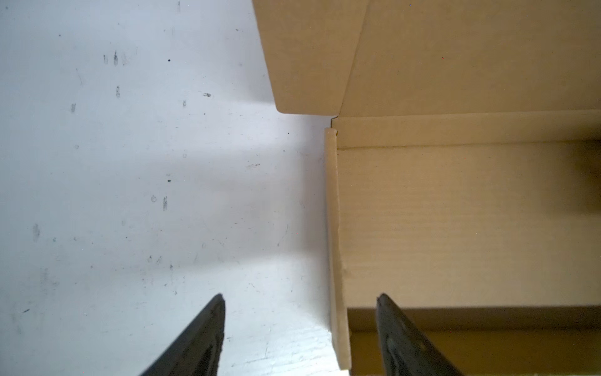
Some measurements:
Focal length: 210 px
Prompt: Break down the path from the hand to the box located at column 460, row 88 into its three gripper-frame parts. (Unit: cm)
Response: right by 10.6 / up by 7.8 / forward by 8.7

